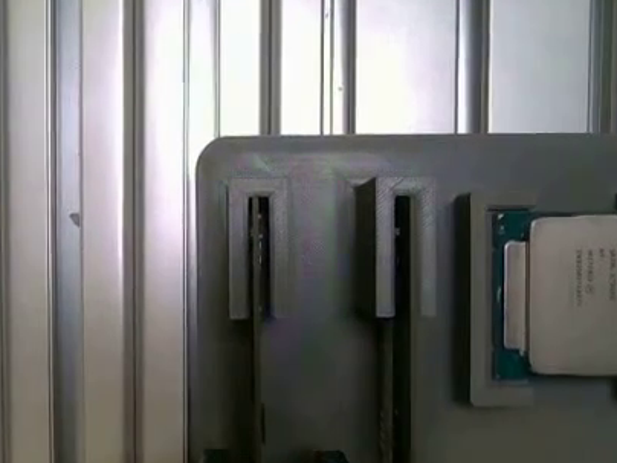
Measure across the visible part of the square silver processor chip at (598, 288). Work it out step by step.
Real span ≈ 4.2 cm
Edges: (598, 216), (598, 375)
Span in the image = 375 - 216 = 159 px
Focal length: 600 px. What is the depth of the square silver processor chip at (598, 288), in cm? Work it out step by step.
Depth = focal length * real span / span in the image = 600 * 4.2 / 159 = 15.8 cm
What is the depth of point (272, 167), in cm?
17.0
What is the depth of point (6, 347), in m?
0.18
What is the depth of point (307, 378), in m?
0.17
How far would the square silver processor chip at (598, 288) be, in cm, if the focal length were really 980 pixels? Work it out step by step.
Depth = focal length * real span / span in the image = 980 * 4.2 / 159 = 25.9 cm
